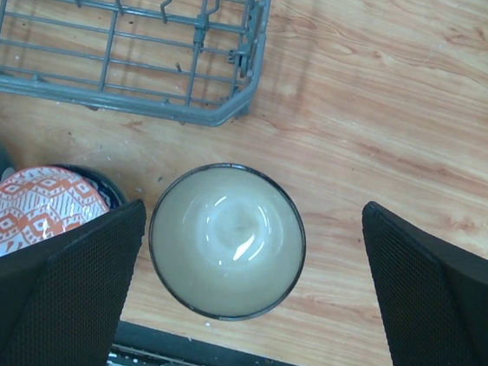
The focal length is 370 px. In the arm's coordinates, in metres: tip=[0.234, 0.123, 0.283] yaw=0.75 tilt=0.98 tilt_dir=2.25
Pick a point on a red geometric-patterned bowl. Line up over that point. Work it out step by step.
Red geometric-patterned bowl: pixel (44, 202)
Where the gripper would land: (240, 203)
Offset right in the picture ≈ -0.176 m
Offset up in the picture ≈ 0.002 m
Picture right, in the arm's axes = (cos(yaw), sin(yaw)) = (cos(0.75), sin(0.75)) = (0.732, 0.682)
Picture up, in the arm's axes = (-sin(yaw), cos(yaw)) = (-0.682, 0.732)
Move = offset right * picture right + offset up * picture up = -0.176 * (0.732, 0.682) + 0.002 * (-0.682, 0.732) = (-0.130, -0.119) m
New position = tip + move = (0.234, 0.123) + (-0.130, -0.119) = (0.104, 0.004) m
Distance to move = sqrt((-0.130)^2 + (-0.119)^2) = 0.176 m
Lined up already (within 0.02 m)? 0.176 >= 0.02, so no
